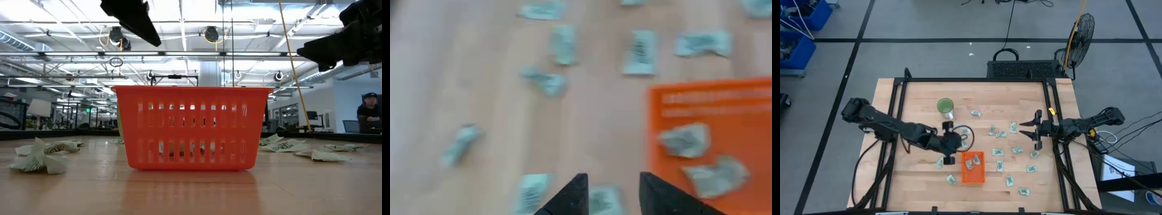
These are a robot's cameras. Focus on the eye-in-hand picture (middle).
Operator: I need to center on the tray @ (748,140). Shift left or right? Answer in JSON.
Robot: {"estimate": "right"}
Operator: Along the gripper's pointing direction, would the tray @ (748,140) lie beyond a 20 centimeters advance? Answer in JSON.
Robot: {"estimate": false}
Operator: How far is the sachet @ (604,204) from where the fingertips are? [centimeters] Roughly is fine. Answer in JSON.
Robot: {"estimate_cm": 16}
